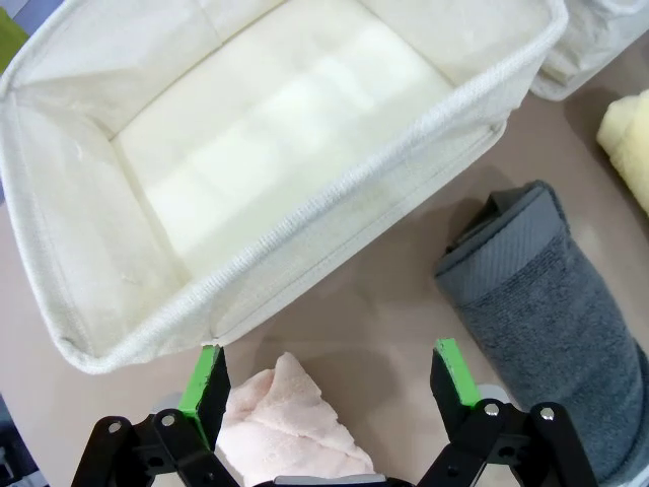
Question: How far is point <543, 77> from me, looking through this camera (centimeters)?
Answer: 23 centimeters.

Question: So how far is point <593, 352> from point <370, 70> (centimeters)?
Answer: 24 centimeters.

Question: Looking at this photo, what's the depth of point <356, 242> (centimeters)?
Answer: 24 centimeters.

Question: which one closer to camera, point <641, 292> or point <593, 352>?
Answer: Point <593, 352>.

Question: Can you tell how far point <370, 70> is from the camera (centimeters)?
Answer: 26 centimeters.

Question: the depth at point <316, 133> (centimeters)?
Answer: 26 centimeters.

